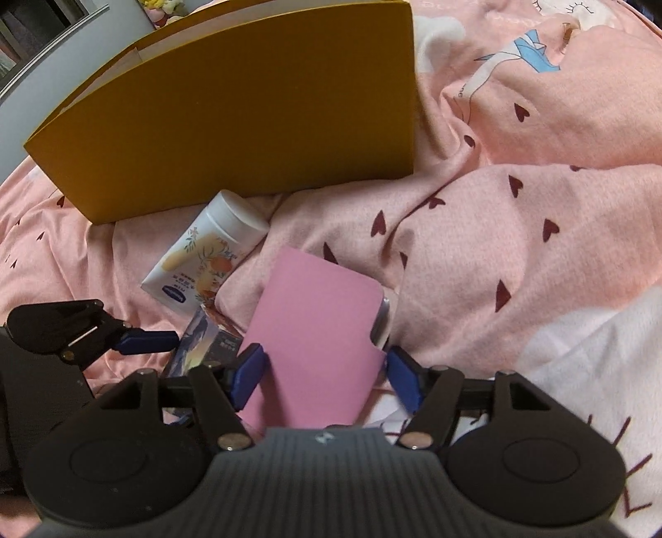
Does the camera see the pink heart-print bedsheet @ [517, 232] from a shorter distance than the orange box @ [248, 116]? Yes.
Report the depth value at the spot at pixel [135, 325]. A rough figure will do. 23 cm.
How far are the pink heart-print bedsheet @ [517, 232] and the orange box @ [248, 116] from each other? A rough figure will do. 15 cm.
Distance from the pink wallet @ [319, 331] to the spot at pixel [417, 196]? A rough figure will do. 9 cm.
What distance is the pink wallet @ [319, 331] from the camera at? A rough figure will do. 13 cm.
Taking 30 cm as the threshold, is the spot at pixel [417, 196] beyond it from the camera? No.
please estimate depth for the spot at pixel [468, 72]
A rough figure will do. 20 cm.
